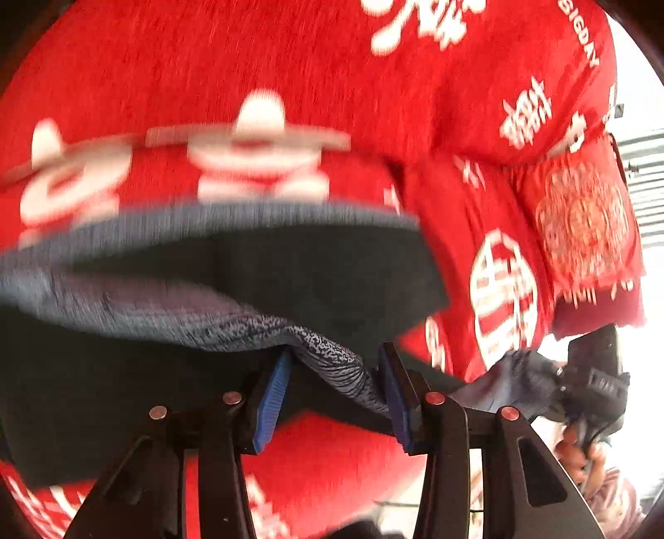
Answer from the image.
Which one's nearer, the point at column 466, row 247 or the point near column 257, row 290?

The point near column 257, row 290 is the nearer one.

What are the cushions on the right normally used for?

They are normally used for resting or leaning on comfortably.

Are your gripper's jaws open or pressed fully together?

Open, with a gap between them.

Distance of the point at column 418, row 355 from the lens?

Maybe 10.9 in.

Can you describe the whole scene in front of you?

Your two-fingered gripper is over a dark fabric item with a grey patterned part, lying on bright red fabric with white and pale designs. Red cushions are on the right. Another black device is holding the fabric at the right, with a person's hand beside it.

